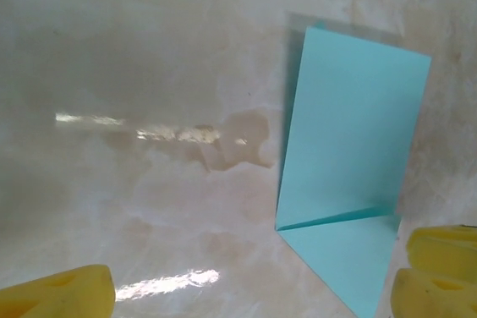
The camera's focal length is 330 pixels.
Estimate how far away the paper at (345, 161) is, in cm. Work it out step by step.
True span ≈ 14.6 cm
Edges: (323, 279), (369, 42)
Span in the image = √((369 − 323)² + (279 − 42)²) = 241 px
Distance from the camera = focal length × true span ÷ span in the image = 330 × 14.6 ÷ 241 = 20.0 cm
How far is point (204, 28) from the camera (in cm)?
13.5
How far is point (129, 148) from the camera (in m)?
0.125
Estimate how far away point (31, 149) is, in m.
0.107
